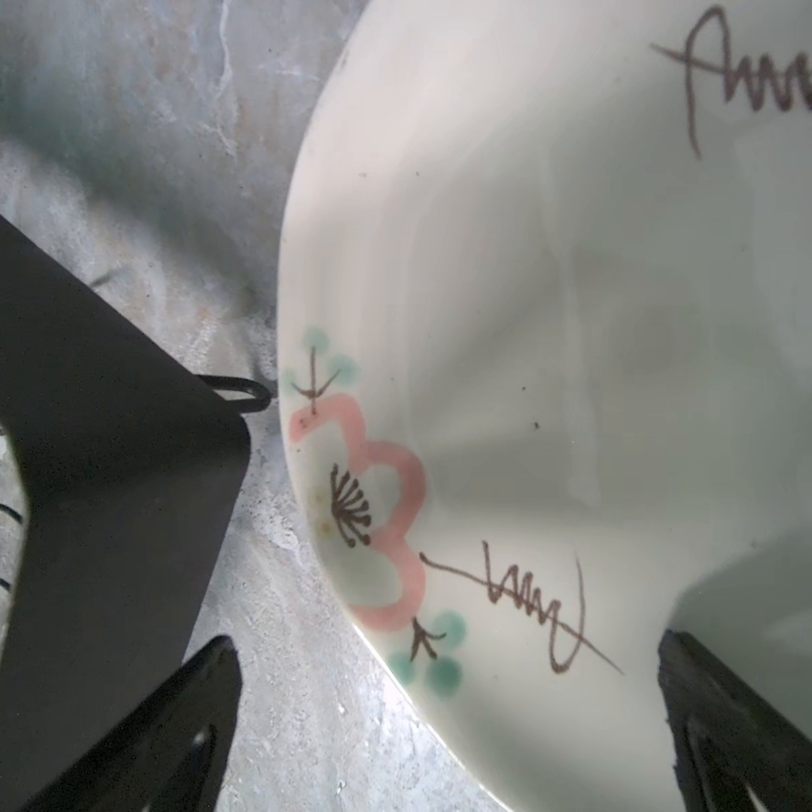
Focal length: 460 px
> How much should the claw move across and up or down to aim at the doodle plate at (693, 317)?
0.052 m to the right, then 0.060 m up
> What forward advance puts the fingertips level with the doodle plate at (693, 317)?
approx. 0.028 m
